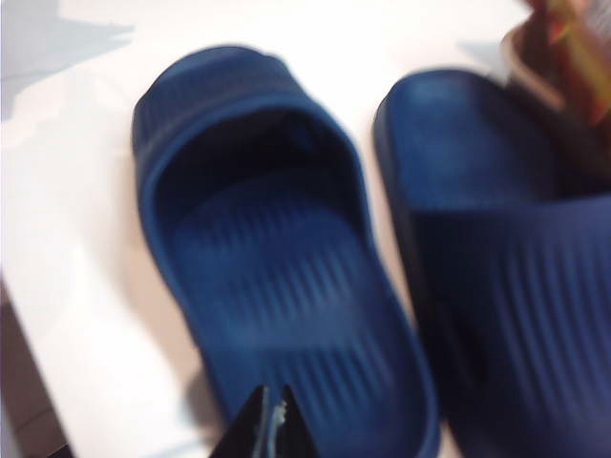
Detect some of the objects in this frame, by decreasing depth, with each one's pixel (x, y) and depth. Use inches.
1. blue slide sandal: [252, 198], 9.1 in
2. red yellow snack packet: [579, 31], 8.3 in
3. blue slide sandal: [508, 270], 6.2 in

